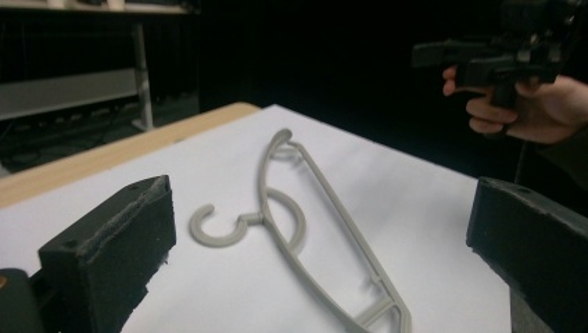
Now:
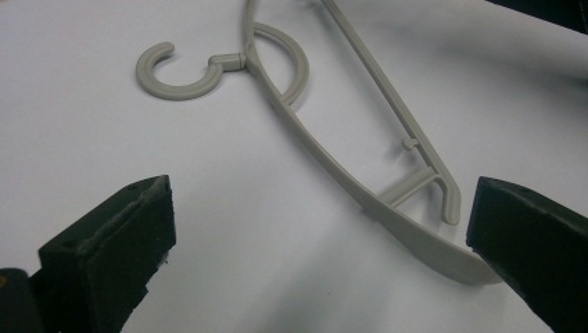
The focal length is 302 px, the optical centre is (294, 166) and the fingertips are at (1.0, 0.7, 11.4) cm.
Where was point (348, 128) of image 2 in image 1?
[333, 267]
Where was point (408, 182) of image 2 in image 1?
[375, 308]
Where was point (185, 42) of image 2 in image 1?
[221, 203]
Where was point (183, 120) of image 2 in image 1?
[221, 262]
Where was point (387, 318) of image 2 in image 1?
out of view
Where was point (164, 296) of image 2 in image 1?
out of view
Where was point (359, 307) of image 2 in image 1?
out of view
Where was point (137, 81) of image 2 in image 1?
[190, 232]
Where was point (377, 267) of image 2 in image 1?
out of view
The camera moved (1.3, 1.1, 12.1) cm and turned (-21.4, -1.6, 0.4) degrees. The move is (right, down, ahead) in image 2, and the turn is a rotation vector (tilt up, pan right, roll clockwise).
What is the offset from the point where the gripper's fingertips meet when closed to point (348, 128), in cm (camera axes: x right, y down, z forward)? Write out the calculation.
Same point in image 1: (333, 267)
Lens distortion: small
Corrected for the turn = (333, 267) rotated by (21.4, 1.6, -0.4) degrees = (340, 151)
Disparity in y = 151 − 128 = 23 px
Pixels from centre = 151 − 166 = -15 px
Depth = (focal length × move down − pixels from centre × move ahead) ÷ disparity = (302 × 1.1 − (-15) × 12.1) ÷ 23 = (332.2 − (-181.5)) ÷ 23 = 513.7 ÷ 23 = 22.3 cm
Right of the camera = (x − centre x) × depth ÷ focal length = (348 − 294) × 22.3 ÷ 302 = 4.0 cm
Down from the camera = (y − centre y) × depth ÷ focal length = (128 − 166) × 22.3 ÷ 302 = -2.8 cm
From the fingertips = (right, down, depth) − fingertips = (4.0, -2.8, 22.3) − (1.0, 0.7, 11.4) = (3.0, -3.5, 10.9) cm
Between the fingers? no
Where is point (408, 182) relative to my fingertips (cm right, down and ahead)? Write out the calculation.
Same point in image 1: (375, 308)
Lens distortion: small
Corrected for the turn = (375, 308) rotated by (21.4, 1.6, -0.4) degrees = (377, 186)
Disparity in x = 377 − 408 = -31 px
Pixels from centre = 377 − 294 = 83 px
Depth = (focal length × move right − pixels from centre × move ahead) ÷ disparity = (302 × 1.3 − 83 × 12.1) ÷ (-31) = (392.6 − 1004.3) ÷ (-31) = -611.7 ÷ (-31) = 19.7 cm
Right of the camera = (x − centre x) × depth ÷ focal length = (408 − 294) × 19.7 ÷ 302 = 7.4 cm
Down from the camera = (y − centre y) × depth ÷ focal length = (182 − 166) × 19.7 ÷ 302 = 1.0 cm
From the fingertips = (right, down, depth) − fingertips = (7.4, 1.0, 19.7) − (1.0, 0.7, 11.4) = (6.4, 0.3, 8.3) cm
Between the fingers? no
